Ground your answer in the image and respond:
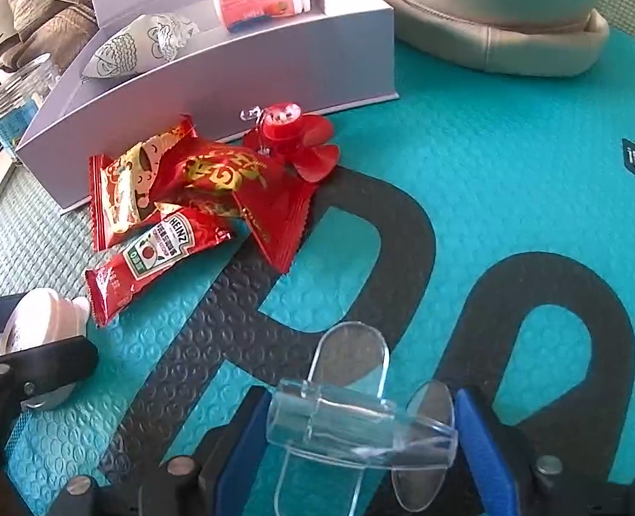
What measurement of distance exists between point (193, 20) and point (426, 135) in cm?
28.5

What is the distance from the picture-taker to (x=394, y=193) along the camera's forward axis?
166 mm

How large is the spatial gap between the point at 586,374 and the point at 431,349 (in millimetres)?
65

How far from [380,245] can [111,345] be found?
0.127 metres

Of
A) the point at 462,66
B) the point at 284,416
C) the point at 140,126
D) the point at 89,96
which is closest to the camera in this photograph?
the point at 284,416

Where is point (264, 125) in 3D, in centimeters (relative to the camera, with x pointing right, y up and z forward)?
(-2.5, 6.1, 16.3)

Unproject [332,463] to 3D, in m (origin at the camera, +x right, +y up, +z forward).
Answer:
(0.003, -0.062, 0.101)

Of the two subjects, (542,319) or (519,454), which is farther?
(542,319)

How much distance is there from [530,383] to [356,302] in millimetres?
73

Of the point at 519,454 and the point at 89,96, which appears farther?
the point at 89,96

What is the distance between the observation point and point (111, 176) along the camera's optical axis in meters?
0.169

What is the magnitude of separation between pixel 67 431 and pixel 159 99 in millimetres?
164

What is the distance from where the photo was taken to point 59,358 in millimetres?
120

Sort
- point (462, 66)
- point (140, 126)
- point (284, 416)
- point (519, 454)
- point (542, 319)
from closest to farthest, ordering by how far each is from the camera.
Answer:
point (519, 454) < point (284, 416) < point (542, 319) < point (140, 126) < point (462, 66)

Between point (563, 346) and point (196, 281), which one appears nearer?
point (563, 346)

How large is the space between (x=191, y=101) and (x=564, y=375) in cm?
21.2

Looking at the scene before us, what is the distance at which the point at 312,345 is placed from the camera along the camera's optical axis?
0.134 meters

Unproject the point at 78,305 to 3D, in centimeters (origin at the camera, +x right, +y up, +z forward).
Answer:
(-11.8, -2.0, 15.4)

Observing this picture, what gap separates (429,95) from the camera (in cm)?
20.4

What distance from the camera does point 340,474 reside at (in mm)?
107

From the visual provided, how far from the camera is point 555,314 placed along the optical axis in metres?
0.124

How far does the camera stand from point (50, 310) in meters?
0.130

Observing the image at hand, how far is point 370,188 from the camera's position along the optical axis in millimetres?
170
